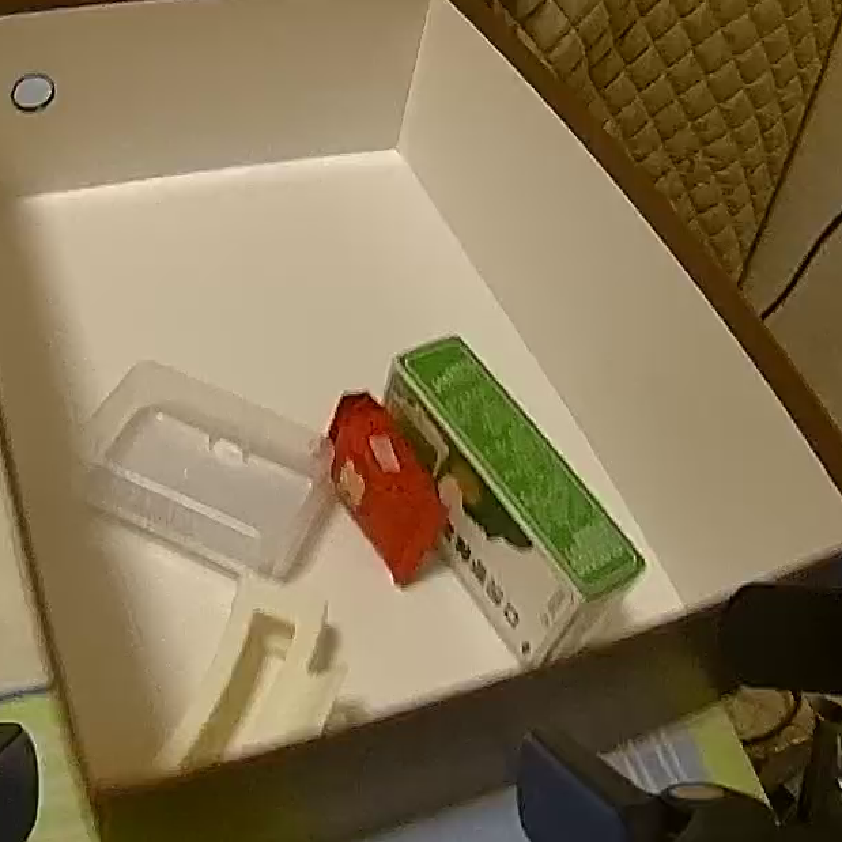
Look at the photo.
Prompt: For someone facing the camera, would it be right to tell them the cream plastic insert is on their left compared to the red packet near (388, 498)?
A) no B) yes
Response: A

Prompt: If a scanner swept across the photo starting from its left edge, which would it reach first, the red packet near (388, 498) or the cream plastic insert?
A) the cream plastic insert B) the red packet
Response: A

